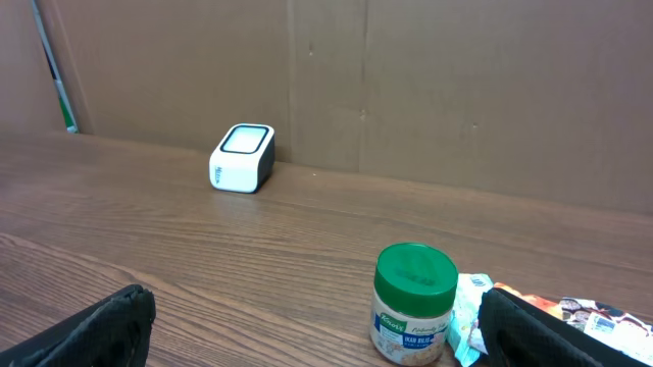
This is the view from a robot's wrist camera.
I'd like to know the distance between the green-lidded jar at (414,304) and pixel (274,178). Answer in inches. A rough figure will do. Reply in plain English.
The 3D distance between the green-lidded jar at (414,304) and pixel (274,178) comes to 17 inches.

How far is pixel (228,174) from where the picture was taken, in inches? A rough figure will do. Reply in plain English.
The camera depth at pixel (228,174) is 22 inches.

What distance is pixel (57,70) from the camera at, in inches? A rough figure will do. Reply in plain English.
The range from the camera to pixel (57,70) is 35 inches.

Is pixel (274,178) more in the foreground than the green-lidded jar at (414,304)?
no

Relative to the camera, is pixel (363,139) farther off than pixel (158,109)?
no

